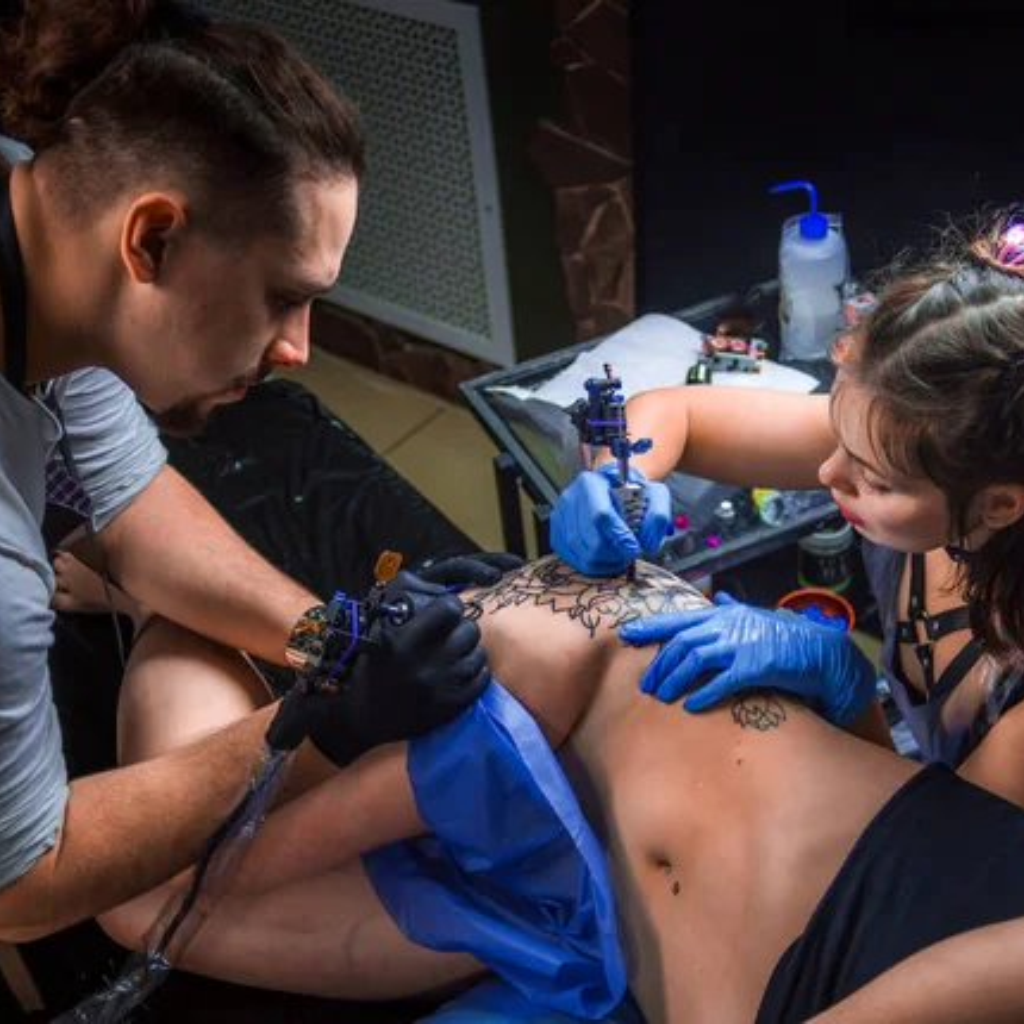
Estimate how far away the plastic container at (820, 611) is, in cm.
219.5
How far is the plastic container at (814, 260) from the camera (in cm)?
233.2
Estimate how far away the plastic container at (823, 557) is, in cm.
253.9
